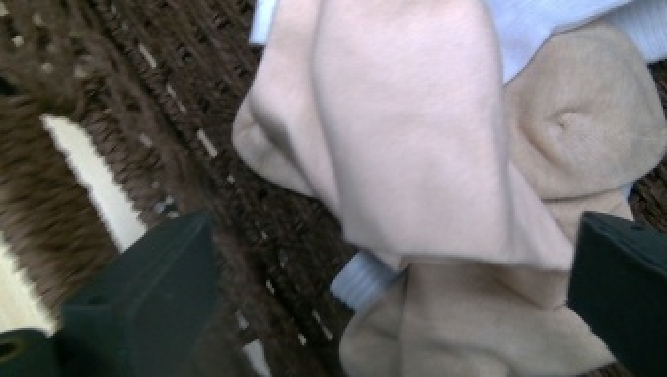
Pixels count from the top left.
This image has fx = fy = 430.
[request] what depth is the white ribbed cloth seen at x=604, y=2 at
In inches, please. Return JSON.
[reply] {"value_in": 6.0}
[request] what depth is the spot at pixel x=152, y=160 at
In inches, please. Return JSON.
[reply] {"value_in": 6.0}
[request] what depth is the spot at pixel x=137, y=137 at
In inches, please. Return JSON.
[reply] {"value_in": 6.0}
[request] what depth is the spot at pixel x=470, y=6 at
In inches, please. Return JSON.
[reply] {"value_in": 4.3}
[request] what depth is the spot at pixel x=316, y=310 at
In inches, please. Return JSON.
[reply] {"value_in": 7.4}
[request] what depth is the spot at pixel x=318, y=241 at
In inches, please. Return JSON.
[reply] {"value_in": 7.5}
